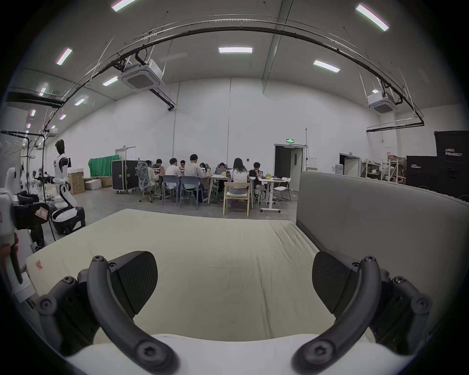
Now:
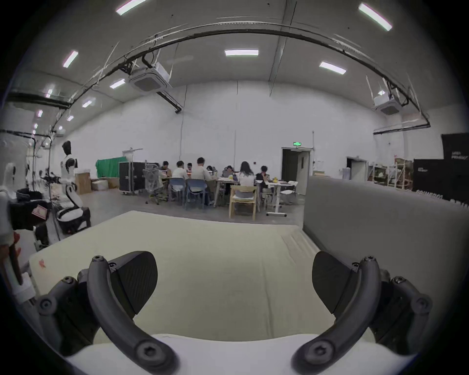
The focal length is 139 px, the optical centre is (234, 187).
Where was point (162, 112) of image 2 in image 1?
[154, 110]
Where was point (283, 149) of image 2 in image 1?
[276, 145]
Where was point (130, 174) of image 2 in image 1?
[123, 173]
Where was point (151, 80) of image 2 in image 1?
[144, 77]
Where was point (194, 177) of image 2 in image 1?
[187, 174]
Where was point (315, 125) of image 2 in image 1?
[308, 122]
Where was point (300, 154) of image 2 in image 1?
[293, 151]
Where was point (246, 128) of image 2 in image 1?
[239, 125]
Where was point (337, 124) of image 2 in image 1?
[330, 121]
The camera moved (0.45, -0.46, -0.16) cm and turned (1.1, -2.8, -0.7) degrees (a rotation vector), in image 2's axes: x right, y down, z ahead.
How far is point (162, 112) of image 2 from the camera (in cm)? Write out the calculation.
Match in image 1: (154, 110)
Lens distortion: too large to triangulate
Depth by eye ≈ 590.1 cm
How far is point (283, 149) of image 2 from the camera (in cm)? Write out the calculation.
Match in image 1: (276, 145)
Lens distortion: small
Without the rotation = (276, 145) rotated by (-1.1, 2.8, 0.7) degrees = (284, 148)
Shift in x = 284 - 283 = 1 px, too small to triangulate
Depth by eye ≈ 600.7 cm
